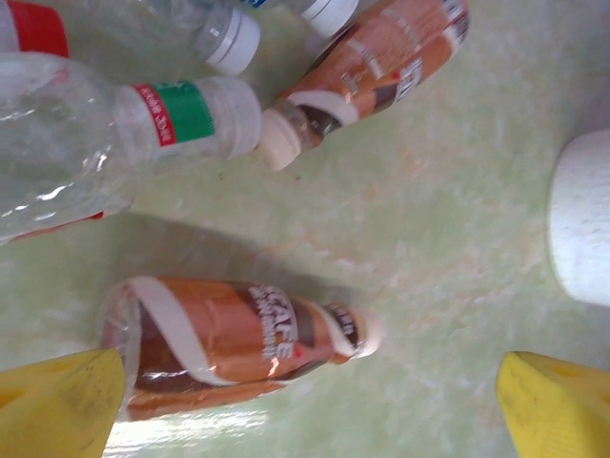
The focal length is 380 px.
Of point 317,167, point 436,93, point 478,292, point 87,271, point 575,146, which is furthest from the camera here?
point 575,146

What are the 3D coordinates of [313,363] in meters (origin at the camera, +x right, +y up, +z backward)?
(0.004, -0.070, -0.195)

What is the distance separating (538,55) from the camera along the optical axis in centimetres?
42.3

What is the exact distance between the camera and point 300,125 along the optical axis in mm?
206

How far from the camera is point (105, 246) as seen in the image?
184mm

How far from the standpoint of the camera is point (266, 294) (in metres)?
0.184

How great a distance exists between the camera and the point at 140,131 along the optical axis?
0.146m

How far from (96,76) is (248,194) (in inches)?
3.97

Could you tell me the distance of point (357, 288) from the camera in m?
0.277

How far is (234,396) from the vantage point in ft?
0.534

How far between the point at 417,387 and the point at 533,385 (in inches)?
10.47

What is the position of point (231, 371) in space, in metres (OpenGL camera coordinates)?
(-0.031, -0.059, -0.155)

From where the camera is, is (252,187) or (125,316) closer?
(125,316)

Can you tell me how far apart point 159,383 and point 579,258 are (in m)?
0.464

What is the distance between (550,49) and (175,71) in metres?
0.449

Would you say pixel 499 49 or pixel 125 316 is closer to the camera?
pixel 125 316

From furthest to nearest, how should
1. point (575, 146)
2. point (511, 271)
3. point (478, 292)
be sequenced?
point (575, 146)
point (511, 271)
point (478, 292)

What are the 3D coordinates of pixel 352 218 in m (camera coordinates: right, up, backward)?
(0.034, 0.007, -0.272)

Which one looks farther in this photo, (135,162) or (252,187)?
(252,187)

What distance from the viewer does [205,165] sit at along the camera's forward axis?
0.211m

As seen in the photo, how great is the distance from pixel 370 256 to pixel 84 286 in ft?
0.615

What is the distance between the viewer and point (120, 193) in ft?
0.461

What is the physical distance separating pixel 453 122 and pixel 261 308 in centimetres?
26.0
